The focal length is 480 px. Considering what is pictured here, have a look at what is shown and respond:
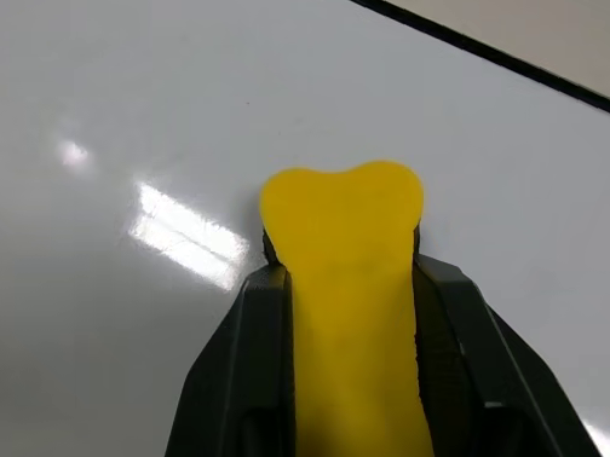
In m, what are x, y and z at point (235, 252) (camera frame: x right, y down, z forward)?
(-0.017, 0.006, 0.115)

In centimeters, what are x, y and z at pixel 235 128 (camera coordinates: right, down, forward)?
(-1.8, -2.6, 12.3)

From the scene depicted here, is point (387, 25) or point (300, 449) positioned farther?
point (387, 25)

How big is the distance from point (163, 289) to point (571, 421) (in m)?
0.085

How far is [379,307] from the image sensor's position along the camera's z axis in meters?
0.089

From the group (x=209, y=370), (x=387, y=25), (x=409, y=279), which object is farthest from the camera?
(x=387, y=25)

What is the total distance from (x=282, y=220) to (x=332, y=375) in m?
0.033

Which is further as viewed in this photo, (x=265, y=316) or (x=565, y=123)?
(x=565, y=123)

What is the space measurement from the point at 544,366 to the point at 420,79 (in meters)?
0.081

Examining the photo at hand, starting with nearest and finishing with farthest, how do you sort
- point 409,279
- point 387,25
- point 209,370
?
1. point 209,370
2. point 409,279
3. point 387,25

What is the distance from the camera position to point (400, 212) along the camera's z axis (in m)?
0.099

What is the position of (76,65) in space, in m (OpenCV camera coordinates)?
(-0.062, -0.045, 0.129)

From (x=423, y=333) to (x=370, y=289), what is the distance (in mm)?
13

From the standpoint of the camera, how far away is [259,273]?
0.093m

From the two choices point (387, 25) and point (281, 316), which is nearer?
point (281, 316)

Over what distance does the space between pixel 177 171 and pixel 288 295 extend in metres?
0.052

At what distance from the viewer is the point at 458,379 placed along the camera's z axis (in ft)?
0.217

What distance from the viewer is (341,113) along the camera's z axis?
12.2 cm

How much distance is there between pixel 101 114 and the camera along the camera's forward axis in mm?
125

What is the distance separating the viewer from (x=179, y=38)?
0.131 m

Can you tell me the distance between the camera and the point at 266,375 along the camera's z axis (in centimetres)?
6.4

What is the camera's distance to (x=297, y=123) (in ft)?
0.401
